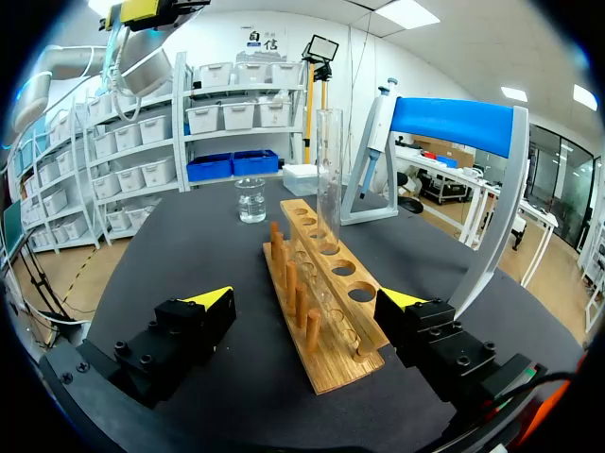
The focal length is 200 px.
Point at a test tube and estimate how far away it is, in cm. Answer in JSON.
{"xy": [328, 118], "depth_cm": 12.9}
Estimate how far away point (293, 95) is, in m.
1.869
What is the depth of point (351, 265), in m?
0.169
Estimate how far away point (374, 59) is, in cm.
209.7
